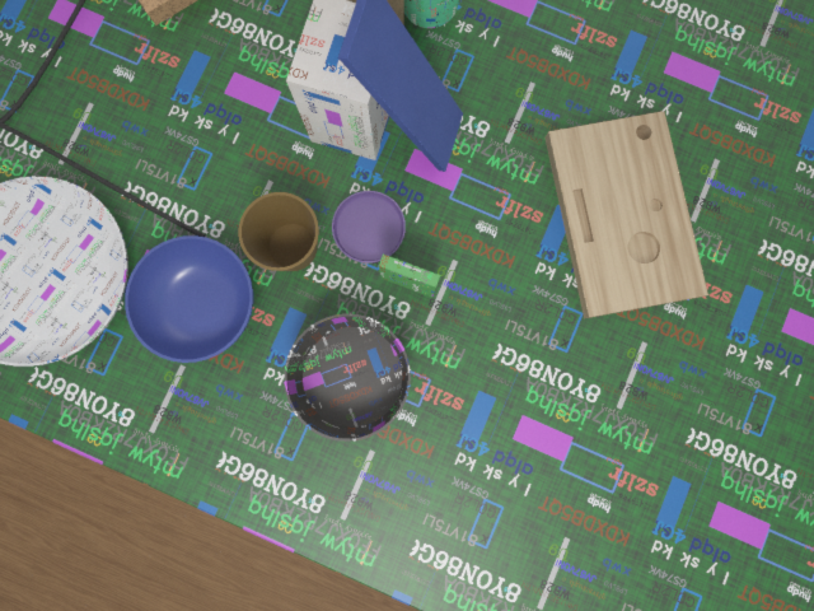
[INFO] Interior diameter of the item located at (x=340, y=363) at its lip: 12 cm
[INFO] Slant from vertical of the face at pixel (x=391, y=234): 90 deg
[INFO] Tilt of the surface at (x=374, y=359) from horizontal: 0 deg
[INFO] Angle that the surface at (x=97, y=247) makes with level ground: 1 deg
